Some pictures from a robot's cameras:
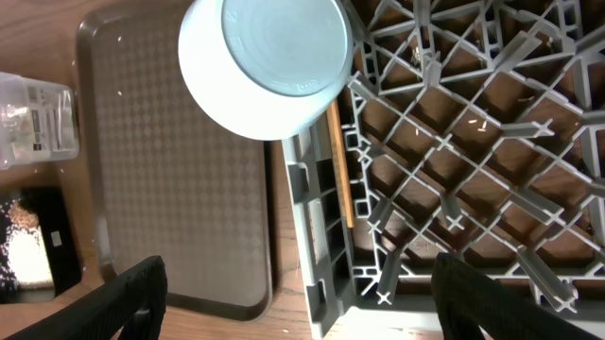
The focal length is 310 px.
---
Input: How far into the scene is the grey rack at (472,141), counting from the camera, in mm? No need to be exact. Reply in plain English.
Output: Somewhere near 272 mm.
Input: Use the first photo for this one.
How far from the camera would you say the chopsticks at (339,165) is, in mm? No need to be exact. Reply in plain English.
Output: I'd estimate 293 mm.
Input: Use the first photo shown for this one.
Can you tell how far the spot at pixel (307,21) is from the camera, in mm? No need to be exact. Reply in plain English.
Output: The spot at pixel (307,21) sits about 187 mm away.
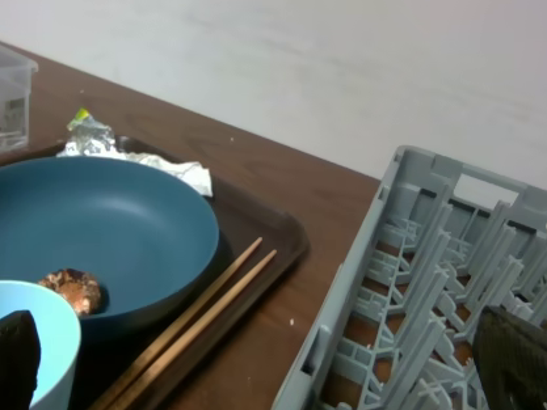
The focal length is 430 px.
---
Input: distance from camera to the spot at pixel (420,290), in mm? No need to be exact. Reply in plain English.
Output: Roughly 357 mm from the viewpoint.
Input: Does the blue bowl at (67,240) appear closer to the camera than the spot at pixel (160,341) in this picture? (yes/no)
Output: No.
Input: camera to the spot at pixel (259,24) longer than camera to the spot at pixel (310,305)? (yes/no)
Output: Yes.
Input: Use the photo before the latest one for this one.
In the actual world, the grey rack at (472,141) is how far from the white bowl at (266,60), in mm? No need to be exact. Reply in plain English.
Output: It's about 202 mm.
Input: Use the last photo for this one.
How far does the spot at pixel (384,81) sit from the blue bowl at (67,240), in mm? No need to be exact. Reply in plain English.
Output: Straight line: 434 mm.
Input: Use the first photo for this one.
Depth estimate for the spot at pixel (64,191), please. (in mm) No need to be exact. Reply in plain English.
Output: Estimated at 502 mm.
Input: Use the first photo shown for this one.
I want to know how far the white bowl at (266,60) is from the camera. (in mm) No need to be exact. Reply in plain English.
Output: Around 176 mm.
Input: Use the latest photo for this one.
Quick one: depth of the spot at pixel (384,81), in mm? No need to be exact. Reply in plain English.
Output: Approximately 570 mm.
